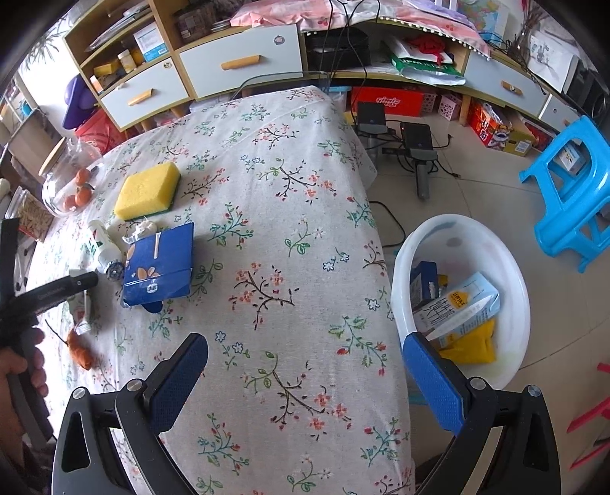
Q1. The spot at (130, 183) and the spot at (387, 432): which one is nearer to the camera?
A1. The spot at (387, 432)

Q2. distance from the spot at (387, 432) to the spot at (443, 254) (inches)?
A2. 8.7 inches

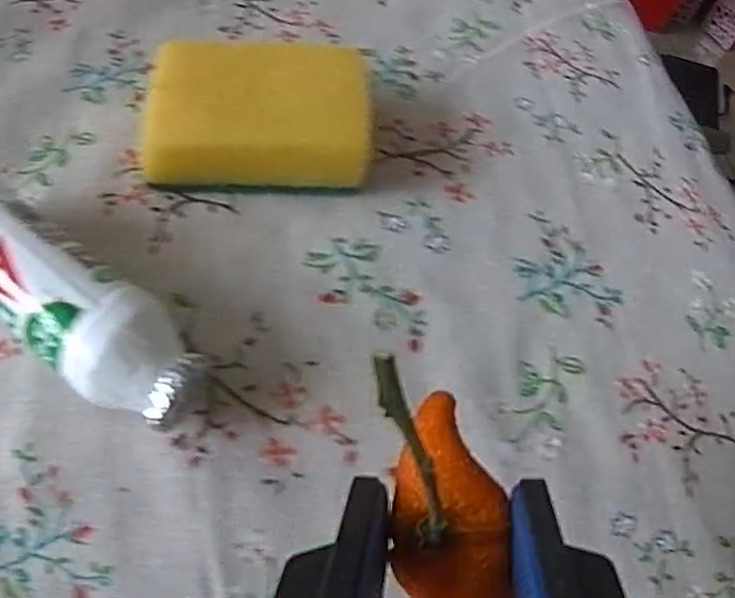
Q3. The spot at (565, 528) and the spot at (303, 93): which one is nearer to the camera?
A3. The spot at (565, 528)

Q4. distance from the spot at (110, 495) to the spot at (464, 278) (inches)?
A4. 5.9 inches

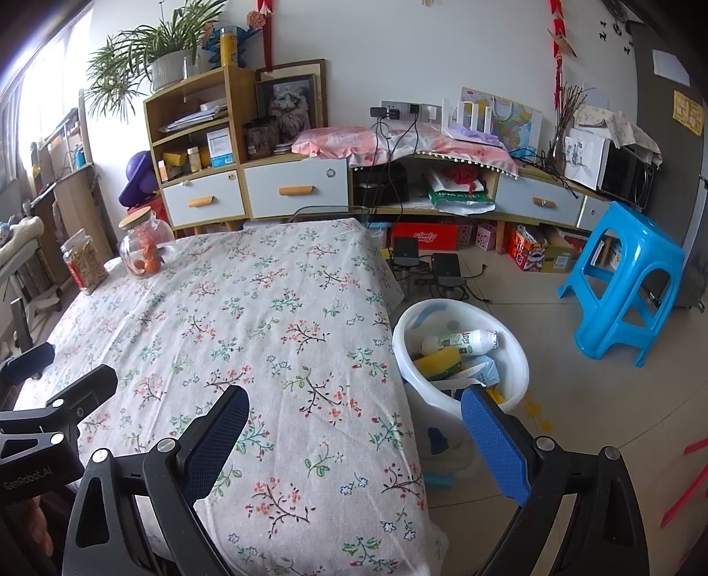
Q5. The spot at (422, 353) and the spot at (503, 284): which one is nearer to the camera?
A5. The spot at (422, 353)

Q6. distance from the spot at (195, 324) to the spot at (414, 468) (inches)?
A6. 13.3 inches

